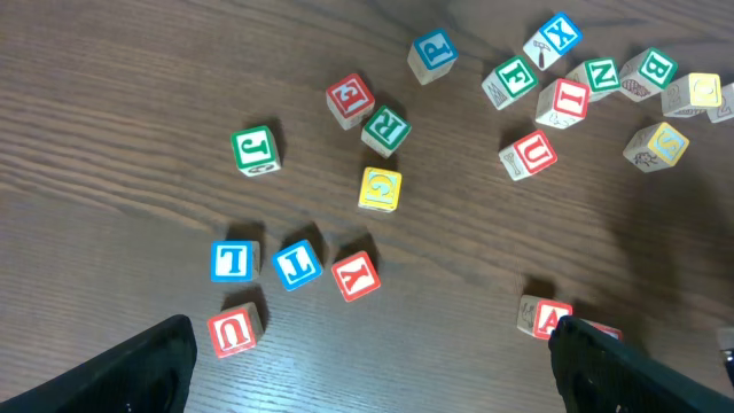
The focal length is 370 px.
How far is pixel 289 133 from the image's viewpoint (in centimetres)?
32.3

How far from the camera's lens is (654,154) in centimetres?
31.8

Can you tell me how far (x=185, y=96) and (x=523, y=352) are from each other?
1.204 feet

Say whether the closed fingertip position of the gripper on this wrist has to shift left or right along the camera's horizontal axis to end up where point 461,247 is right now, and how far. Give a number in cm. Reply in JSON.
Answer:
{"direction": "right", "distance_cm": 8.1}

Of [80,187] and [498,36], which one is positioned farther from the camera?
[498,36]

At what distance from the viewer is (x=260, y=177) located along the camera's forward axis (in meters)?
0.32

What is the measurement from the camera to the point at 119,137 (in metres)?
0.31

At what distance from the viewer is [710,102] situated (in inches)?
12.75

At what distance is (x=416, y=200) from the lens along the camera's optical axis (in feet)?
1.07

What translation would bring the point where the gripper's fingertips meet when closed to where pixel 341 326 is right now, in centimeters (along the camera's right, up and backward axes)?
(-2.3, -6.6, -21.6)

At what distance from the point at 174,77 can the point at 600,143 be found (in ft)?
1.27

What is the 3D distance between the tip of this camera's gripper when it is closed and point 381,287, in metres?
0.23

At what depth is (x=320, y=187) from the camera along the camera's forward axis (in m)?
0.32

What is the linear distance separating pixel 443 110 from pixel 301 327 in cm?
22.5

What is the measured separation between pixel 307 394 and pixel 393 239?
0.15 metres

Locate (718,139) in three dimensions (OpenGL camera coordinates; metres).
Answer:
(0.335, 0.065, -0.355)

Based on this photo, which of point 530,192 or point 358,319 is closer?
point 358,319

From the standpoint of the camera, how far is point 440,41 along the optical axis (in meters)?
0.31

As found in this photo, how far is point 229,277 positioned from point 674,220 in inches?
15.62

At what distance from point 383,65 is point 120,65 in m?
0.23

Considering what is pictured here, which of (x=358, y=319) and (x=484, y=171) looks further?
(x=484, y=171)

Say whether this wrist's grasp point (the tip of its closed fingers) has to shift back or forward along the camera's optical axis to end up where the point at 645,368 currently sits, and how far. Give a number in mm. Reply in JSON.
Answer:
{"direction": "back", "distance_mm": 29}

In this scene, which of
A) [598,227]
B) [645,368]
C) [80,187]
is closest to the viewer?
[645,368]

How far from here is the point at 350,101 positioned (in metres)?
0.30

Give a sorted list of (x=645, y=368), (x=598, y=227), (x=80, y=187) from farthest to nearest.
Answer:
(x=598, y=227) → (x=80, y=187) → (x=645, y=368)

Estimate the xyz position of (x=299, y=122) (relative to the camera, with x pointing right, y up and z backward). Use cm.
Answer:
(-6.1, 7.4, -32.5)

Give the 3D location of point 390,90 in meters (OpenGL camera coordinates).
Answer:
(0.019, 0.105, -0.334)
